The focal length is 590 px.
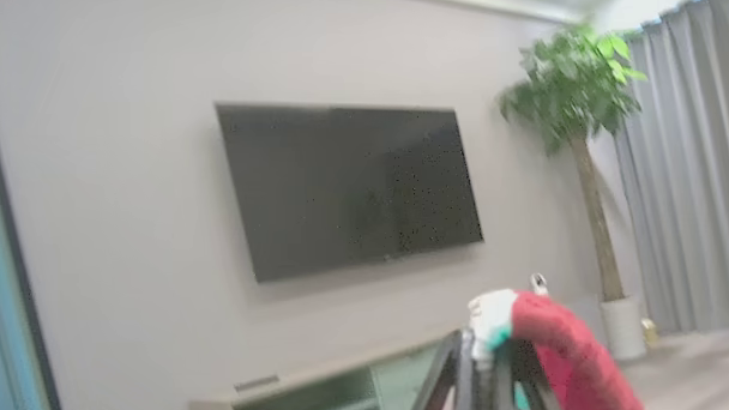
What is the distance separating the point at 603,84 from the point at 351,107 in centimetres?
148.5

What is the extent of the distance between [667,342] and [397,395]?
2.11 meters

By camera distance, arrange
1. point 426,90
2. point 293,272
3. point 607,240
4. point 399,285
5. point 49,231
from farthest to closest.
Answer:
point 607,240
point 426,90
point 399,285
point 293,272
point 49,231

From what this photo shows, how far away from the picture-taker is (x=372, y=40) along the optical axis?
299.9 cm

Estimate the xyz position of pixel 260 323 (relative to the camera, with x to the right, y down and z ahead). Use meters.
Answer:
(-0.404, 0.469, 2.404)

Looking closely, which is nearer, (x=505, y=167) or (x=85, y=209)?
(x=85, y=209)

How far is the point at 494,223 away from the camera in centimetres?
313.8

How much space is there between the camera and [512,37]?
11.579ft

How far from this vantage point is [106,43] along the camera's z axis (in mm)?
2400

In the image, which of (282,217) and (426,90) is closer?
(282,217)

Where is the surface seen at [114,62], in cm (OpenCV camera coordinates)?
(-86.7, -48.8, 239.2)

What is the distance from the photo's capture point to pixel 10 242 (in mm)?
2081

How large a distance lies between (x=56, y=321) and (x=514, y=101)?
2.43m

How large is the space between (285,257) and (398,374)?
2.123 feet

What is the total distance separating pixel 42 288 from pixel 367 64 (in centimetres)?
164.3

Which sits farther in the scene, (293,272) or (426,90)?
(426,90)

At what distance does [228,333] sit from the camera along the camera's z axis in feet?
7.66

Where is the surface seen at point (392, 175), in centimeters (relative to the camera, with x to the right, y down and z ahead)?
(13.4, -13.1, 278.2)

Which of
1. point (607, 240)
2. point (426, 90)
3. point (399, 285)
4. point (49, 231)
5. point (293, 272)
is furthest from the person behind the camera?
point (607, 240)

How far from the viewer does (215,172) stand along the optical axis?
8.091ft

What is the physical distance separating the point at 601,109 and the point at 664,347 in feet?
4.85

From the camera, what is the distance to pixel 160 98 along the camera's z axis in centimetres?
243.6

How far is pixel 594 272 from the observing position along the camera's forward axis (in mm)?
3453
